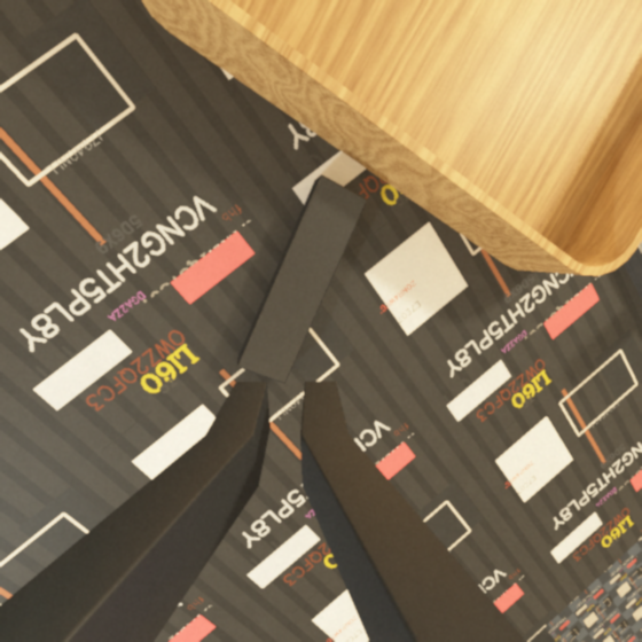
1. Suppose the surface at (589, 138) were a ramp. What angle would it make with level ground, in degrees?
0
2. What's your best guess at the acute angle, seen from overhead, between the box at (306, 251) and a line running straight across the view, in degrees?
65
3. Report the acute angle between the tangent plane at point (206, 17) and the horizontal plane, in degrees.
90
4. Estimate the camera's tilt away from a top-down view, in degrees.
17
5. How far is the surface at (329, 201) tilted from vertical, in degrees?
90
